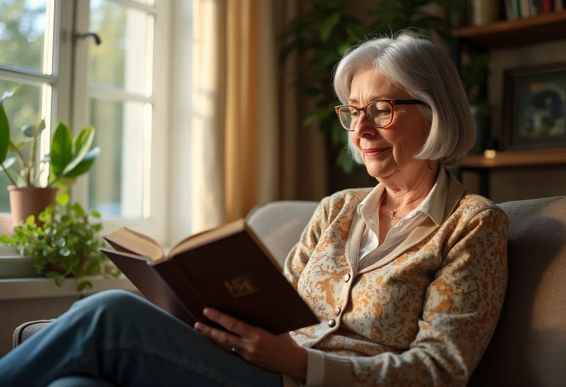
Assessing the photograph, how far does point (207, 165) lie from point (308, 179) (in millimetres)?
689

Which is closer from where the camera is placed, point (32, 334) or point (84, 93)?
point (32, 334)

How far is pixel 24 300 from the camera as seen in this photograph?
5.97 feet

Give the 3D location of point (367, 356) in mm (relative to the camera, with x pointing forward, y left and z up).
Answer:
(1193, -171, -329)

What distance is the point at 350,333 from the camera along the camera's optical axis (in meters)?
1.25

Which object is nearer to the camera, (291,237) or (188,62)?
(291,237)

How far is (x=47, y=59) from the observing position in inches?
86.7

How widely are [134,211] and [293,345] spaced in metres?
1.69

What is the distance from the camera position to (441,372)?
108cm

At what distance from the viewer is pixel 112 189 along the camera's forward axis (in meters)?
2.52

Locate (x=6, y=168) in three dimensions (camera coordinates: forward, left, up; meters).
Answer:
(1.96, 0.92, 0.08)

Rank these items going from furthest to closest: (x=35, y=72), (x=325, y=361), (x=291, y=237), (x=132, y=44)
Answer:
1. (x=132, y=44)
2. (x=35, y=72)
3. (x=291, y=237)
4. (x=325, y=361)

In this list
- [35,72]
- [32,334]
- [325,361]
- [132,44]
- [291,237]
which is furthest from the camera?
[132,44]

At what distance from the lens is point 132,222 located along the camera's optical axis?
2.52 metres

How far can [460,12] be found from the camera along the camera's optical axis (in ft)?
8.50

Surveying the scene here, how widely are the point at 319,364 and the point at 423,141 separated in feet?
1.98

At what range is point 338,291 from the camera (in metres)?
1.31

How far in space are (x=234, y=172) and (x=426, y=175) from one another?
4.05ft

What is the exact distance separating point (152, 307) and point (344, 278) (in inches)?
18.1

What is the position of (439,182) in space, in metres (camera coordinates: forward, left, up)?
(1.37, -0.36, 0.03)

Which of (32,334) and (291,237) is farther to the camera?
(291,237)

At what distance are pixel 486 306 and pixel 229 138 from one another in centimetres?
162

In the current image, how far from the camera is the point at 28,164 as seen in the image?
2.00 meters
